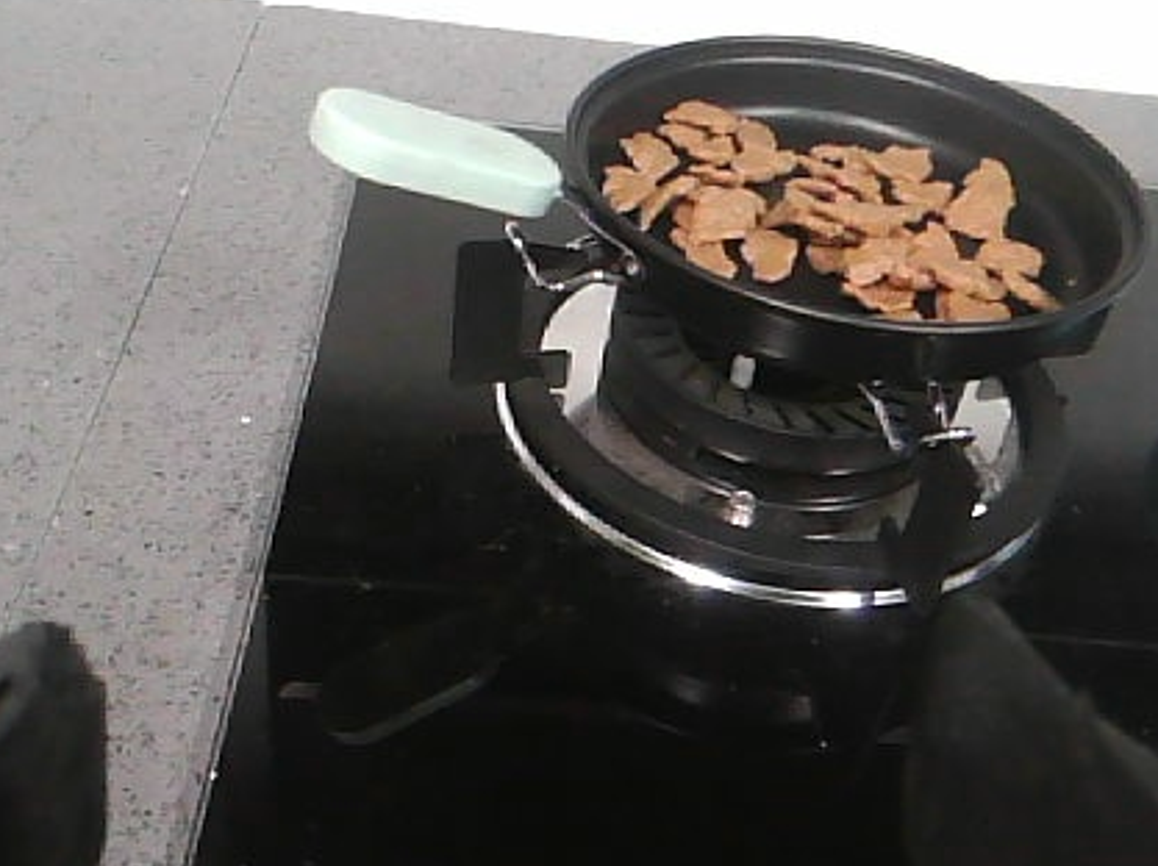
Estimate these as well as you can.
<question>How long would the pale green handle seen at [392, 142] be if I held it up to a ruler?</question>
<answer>About 6.2 centimeters.</answer>
